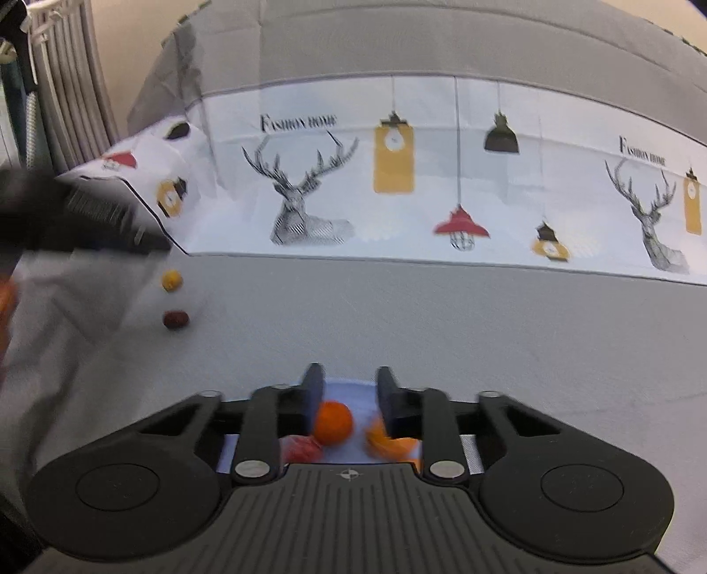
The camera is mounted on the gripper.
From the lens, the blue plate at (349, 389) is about 0.27 m away.
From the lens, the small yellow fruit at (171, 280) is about 0.41 m away.
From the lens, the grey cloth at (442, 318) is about 0.35 m away.
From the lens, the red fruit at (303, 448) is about 0.23 m away.
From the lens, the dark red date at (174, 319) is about 0.35 m away.
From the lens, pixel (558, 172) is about 0.42 m away.
